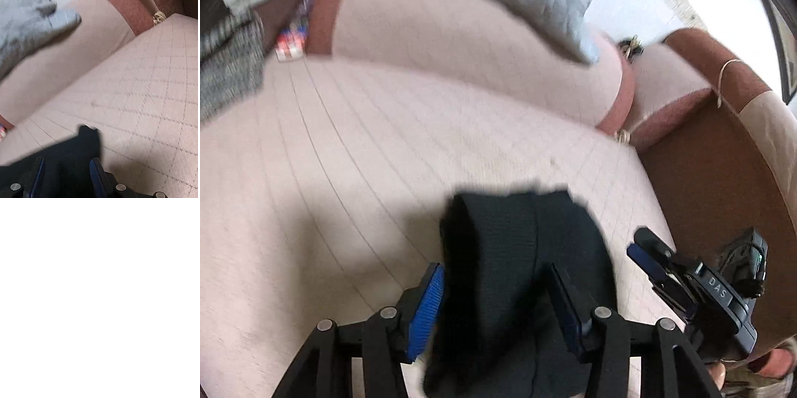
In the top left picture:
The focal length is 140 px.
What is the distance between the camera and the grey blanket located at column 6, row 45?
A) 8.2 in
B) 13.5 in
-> B) 13.5 in
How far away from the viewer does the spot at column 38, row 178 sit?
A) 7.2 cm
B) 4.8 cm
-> A) 7.2 cm
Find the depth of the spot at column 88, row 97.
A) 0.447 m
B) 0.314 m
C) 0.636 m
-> B) 0.314 m
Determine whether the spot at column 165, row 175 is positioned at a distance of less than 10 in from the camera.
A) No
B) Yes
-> B) Yes
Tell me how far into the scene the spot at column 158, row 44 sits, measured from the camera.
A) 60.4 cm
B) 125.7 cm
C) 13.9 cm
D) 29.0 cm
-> D) 29.0 cm
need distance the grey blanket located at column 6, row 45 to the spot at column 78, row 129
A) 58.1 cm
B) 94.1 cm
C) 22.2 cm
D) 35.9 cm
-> D) 35.9 cm
